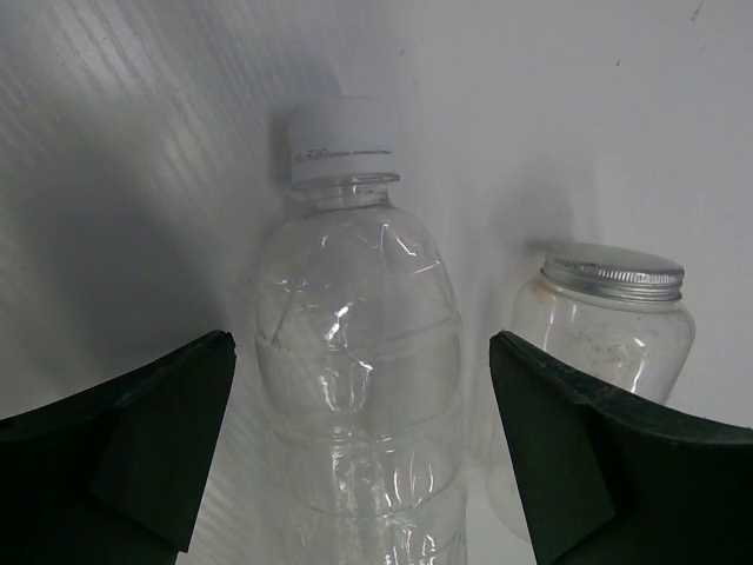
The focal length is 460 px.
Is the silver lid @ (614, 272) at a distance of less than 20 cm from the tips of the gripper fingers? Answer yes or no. yes
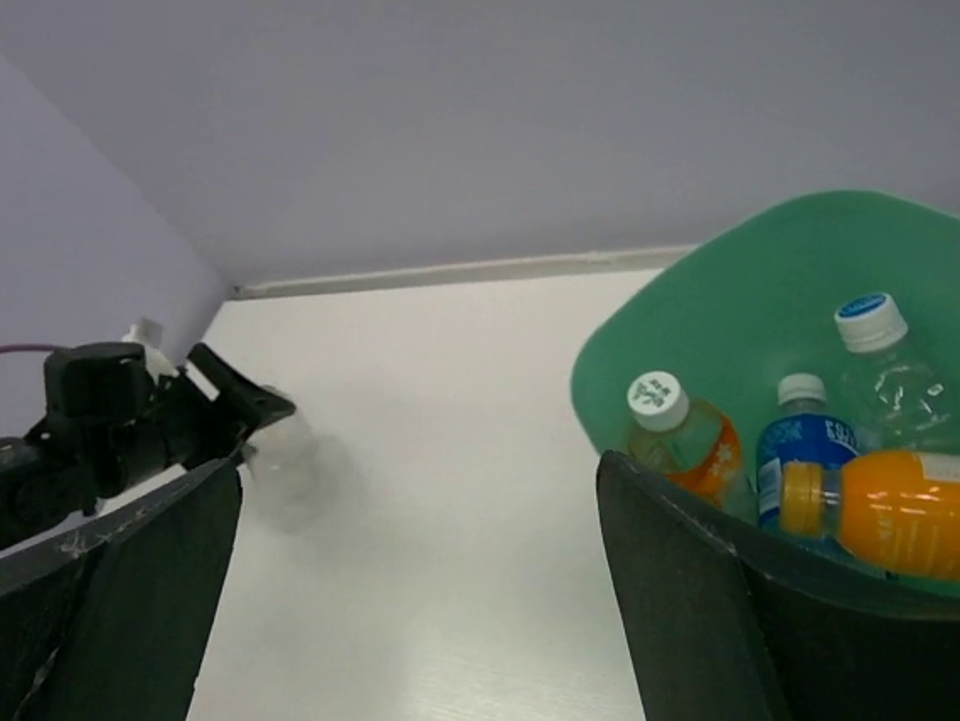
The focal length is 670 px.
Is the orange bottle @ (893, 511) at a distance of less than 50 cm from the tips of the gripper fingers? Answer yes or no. yes
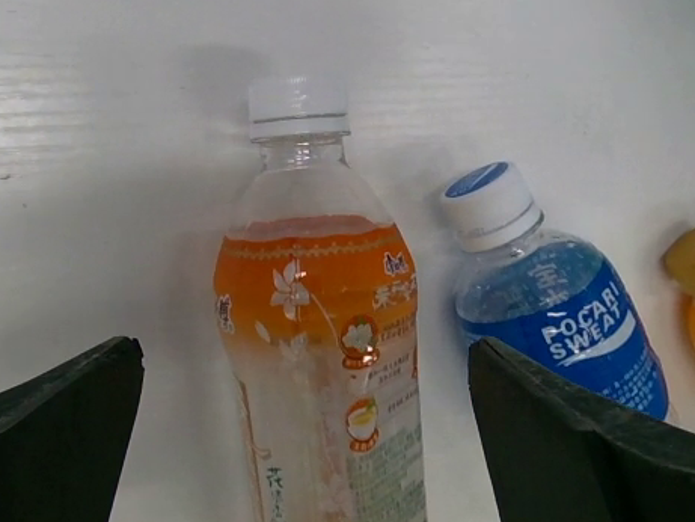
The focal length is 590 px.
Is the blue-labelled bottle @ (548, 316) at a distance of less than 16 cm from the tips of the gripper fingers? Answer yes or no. yes
